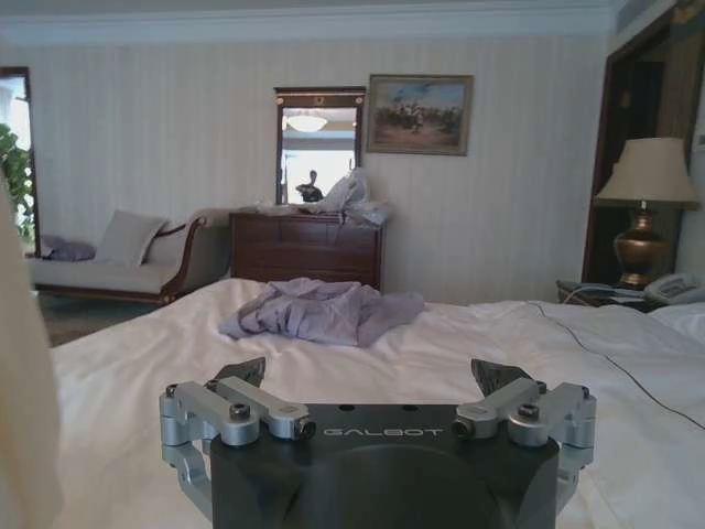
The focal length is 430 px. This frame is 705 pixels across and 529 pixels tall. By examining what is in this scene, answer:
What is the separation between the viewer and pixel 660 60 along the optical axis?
2838mm

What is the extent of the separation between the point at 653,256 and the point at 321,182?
233.9cm

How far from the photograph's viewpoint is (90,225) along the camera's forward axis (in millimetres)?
3964

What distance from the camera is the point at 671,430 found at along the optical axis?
59.1 centimetres

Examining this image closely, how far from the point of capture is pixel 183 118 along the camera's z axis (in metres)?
3.67

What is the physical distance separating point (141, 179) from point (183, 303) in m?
2.87

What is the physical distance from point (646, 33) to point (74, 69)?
4.37m

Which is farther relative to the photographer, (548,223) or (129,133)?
(129,133)

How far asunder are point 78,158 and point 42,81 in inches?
29.05

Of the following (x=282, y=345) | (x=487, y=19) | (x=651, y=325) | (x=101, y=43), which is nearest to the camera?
(x=282, y=345)

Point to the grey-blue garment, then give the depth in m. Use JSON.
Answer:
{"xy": [321, 310], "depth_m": 1.167}

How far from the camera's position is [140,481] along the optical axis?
0.54 meters

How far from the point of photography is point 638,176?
1.95 meters

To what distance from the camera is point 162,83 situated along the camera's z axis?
3654mm

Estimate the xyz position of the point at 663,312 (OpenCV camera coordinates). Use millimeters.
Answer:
(1065, 153, 1449)

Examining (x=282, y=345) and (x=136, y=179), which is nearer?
(x=282, y=345)

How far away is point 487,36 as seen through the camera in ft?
10.54

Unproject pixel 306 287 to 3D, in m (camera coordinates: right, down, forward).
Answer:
(-0.125, 0.059, 1.298)
